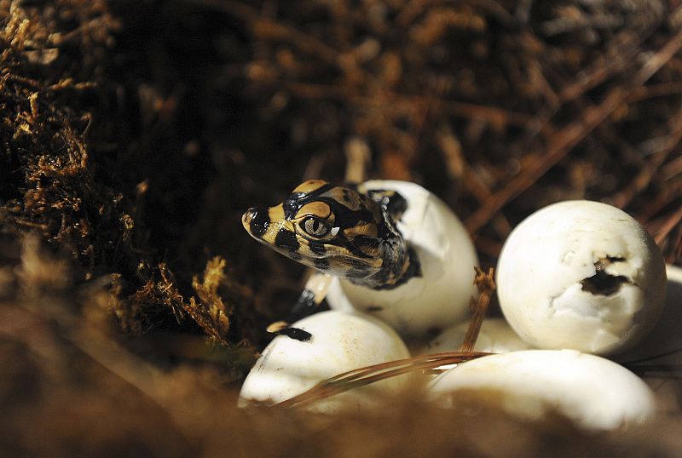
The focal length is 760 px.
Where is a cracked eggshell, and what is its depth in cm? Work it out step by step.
Position in the image: (553, 387)
Edge pixels: (434, 379), (654, 399)
Apparent size = sqrt((654 - 434)^2 + (399 - 379)^2) = 221 px
Real size: about 5.3 cm
Distance from the camera = focal length * real size / apparent size = 760 * 5.3 / 221 = 18.2 cm
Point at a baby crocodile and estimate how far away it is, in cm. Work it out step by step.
Position in the image: (339, 232)
Edge pixels: (249, 208), (416, 256)
Apparent size = sqrt((416 - 249)^2 + (256 - 208)^2) = 174 px
Real size: about 4.8 cm
Distance from the camera = focal length * real size / apparent size = 760 * 4.8 / 174 = 21.0 cm
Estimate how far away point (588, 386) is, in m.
0.183
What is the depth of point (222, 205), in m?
0.267
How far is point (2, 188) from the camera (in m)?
0.204
